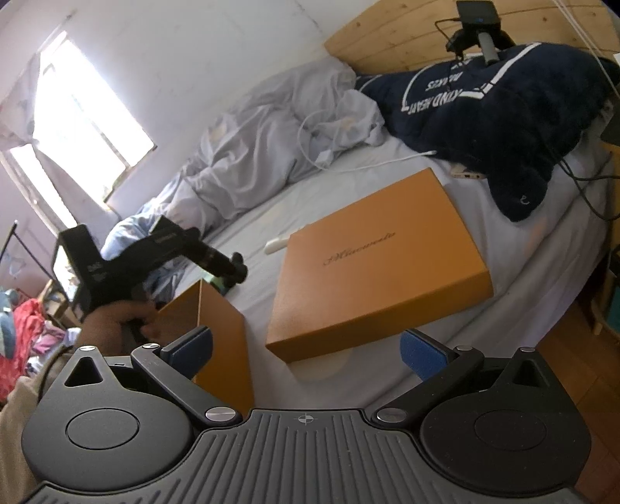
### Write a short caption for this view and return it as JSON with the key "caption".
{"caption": "Orange boxes on an unmade bed in a sunlit room"}

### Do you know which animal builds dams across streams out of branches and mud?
Beavers build dams across streams out of branches and mud.

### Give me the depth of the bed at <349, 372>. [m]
0.300

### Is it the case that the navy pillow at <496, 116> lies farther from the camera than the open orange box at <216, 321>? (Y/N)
N.

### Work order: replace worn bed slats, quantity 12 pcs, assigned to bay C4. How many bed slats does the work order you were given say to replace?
12 pcs

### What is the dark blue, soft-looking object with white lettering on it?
A pillow

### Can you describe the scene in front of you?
You are facing a bed with a pale sheet, a bunched-up duvet and a navy pillow near a wooden headboard. A flat orange box lies on the bed, and another orange box stands at the left near a hand holding a black device. Bright light comes in through a window on the left.

